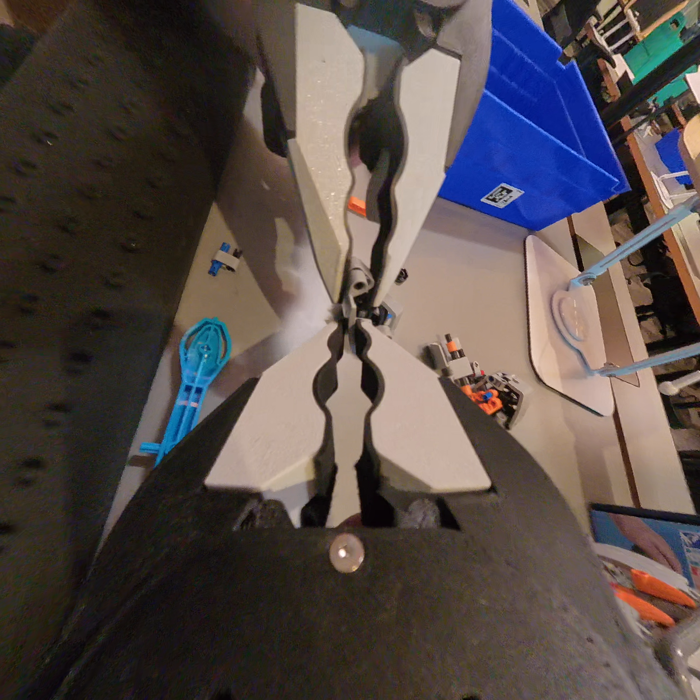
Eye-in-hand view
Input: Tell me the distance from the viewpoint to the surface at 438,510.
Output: 6.0 centimeters.
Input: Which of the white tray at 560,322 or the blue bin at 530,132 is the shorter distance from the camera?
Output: The blue bin.
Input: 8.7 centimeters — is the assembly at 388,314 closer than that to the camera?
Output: No.
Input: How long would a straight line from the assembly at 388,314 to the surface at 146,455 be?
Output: 16.2 centimeters.
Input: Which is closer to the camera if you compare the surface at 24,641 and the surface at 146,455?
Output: The surface at 24,641.
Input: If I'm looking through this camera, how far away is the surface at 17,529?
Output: 10.6 centimeters.
